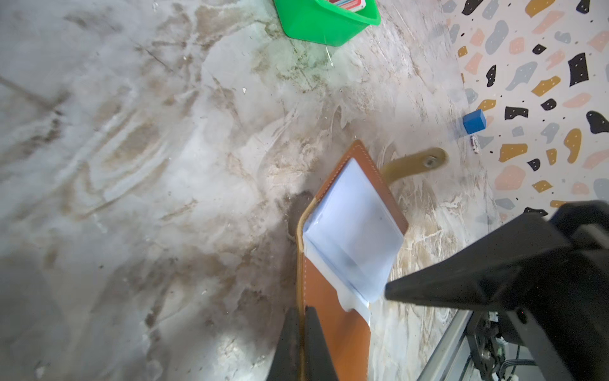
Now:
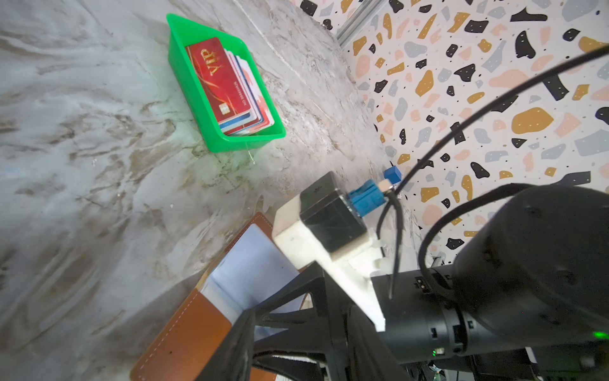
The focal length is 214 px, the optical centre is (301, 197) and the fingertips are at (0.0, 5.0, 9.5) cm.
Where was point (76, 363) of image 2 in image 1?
[146, 247]
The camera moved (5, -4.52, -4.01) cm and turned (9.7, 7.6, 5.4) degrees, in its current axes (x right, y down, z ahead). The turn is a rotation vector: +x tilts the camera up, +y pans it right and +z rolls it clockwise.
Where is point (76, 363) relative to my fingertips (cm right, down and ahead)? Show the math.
In image 1: (146, 247)
Lens distortion: small, but non-square pixels can throw off triangulation
Depth by eye ≈ 12.4 cm
Right of the camera ≈ -13.1 cm
Down from the camera ≈ 9.0 cm
Offset = (right, down, depth) - fingertips = (-13.1, 9.0, 12.4) - (0.0, 5.0, 9.5) = (-13.1, 4.0, 2.9) cm
Would the fingertips close on that exact spot? no
